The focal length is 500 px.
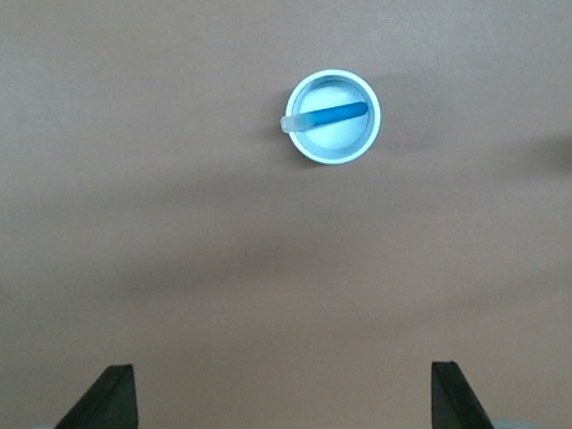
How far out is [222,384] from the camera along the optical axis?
65.7cm

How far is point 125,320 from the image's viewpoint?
64.8cm

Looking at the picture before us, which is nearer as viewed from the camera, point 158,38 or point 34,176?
point 158,38

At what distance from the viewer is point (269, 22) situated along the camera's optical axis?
547 mm

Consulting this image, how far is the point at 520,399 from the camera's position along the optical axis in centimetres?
62.6

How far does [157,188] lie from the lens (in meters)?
0.603

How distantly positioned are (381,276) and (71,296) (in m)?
0.385

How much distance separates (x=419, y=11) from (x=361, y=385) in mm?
455

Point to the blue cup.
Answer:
[340, 147]

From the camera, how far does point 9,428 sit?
2.301ft

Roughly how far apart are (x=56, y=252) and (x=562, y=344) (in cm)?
63.2

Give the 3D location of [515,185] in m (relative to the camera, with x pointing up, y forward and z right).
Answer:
(0.033, 0.563, 0.266)

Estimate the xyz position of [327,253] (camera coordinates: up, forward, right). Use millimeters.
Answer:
(-46, 603, 50)

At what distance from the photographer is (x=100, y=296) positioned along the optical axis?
64.3 centimetres

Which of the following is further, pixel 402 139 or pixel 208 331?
pixel 208 331

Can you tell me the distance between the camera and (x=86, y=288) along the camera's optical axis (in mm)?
642

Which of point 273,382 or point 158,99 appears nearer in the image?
point 158,99

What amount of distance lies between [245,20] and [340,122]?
0.155 m
